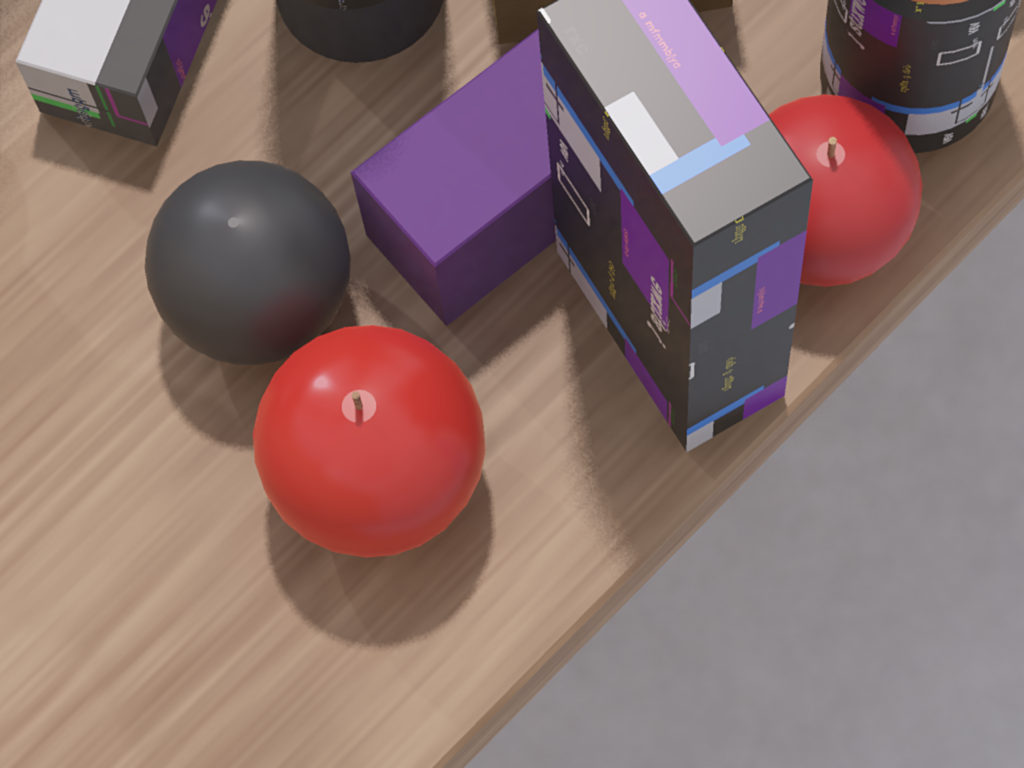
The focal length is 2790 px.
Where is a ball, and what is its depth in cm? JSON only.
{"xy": [247, 262], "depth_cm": 87.4}
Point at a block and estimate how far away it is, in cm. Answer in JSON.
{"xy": [465, 187], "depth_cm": 89.0}
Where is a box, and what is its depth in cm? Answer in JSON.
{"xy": [674, 205], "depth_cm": 75.1}
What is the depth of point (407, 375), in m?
0.859
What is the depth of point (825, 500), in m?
1.844
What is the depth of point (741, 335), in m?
0.837
